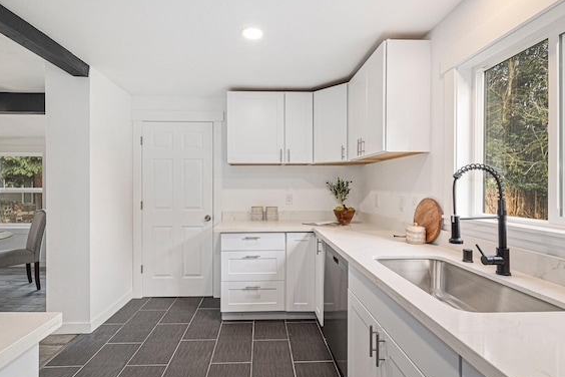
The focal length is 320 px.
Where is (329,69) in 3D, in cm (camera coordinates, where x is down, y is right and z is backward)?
(-106, 41, -287)

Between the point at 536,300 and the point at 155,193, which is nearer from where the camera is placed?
the point at 536,300

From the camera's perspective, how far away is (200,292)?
3.64 m

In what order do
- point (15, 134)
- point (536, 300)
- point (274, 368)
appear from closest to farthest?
point (536, 300) < point (274, 368) < point (15, 134)

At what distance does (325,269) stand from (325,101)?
1638 millimetres

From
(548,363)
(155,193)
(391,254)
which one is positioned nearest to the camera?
(548,363)

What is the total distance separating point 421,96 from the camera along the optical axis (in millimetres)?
2186

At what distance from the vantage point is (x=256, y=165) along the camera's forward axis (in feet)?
12.0

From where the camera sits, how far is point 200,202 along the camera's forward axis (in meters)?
3.65

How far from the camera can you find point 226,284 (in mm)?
2949

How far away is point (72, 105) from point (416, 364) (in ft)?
10.0

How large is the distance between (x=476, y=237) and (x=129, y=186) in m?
3.28

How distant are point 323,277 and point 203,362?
1126 mm

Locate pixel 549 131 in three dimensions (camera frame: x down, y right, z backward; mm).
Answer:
(-240, 1132, -1408)

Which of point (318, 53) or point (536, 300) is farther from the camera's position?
point (318, 53)

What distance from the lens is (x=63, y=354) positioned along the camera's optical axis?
2354 millimetres

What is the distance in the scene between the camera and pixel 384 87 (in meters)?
2.19

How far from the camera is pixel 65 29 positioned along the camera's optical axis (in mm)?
2060

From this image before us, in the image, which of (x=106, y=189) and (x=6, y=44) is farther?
(x=106, y=189)

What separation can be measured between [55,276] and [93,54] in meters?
1.88

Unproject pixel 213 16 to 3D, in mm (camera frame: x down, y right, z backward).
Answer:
(-1051, -422, -1933)

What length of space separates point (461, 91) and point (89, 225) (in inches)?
116

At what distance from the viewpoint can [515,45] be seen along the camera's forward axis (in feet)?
5.25
